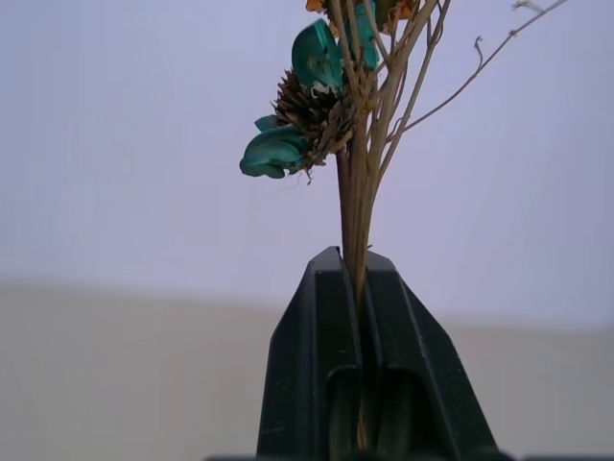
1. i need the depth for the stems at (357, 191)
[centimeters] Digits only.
8
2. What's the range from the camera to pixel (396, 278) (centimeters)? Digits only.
8
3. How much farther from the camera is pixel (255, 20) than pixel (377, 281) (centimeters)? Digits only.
37
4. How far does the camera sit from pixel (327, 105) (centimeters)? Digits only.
9
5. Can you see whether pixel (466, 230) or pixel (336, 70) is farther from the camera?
pixel (466, 230)
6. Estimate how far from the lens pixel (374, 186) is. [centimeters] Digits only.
8
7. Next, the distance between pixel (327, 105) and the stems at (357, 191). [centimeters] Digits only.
2
